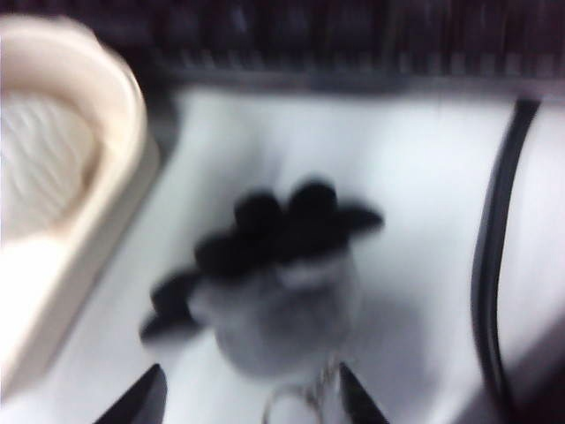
lens-to-white ball at 48,141 distance - 17 centimeters
finger alignment to the white ball at 48,141 - 10 centimeters to the left, 2 centimeters up
